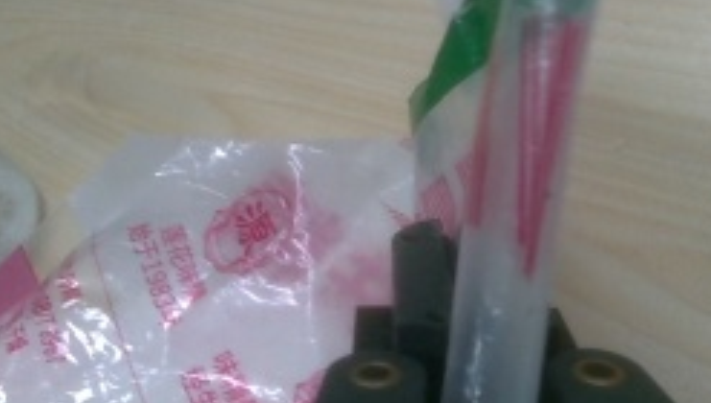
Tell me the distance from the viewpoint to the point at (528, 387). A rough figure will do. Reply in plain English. The range from the camera to the point at (528, 387) is 7 centimetres.
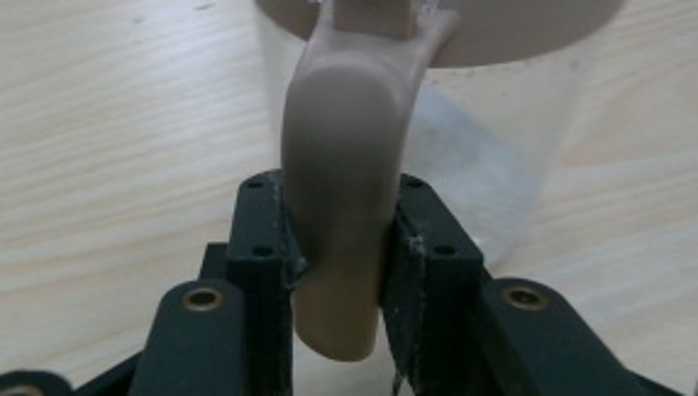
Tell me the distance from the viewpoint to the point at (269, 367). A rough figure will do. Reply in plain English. The range from the camera to the point at (269, 367) is 8 centimetres.
